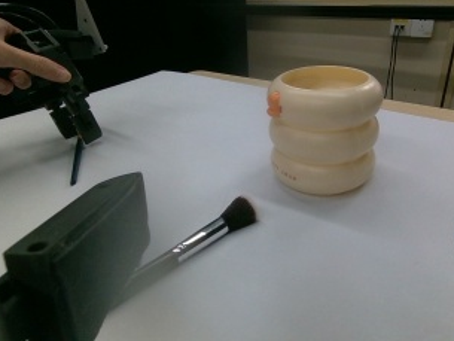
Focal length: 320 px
[INFO] width across the cup: 9.5 cm
[INFO] Euclidean the stick at column 75, row 163–the brush at column 204, row 237: 22.2 cm
[INFO] the cup z distance from camera: 26.1 cm
[INFO] the brush distance from viewpoint: 24.7 cm
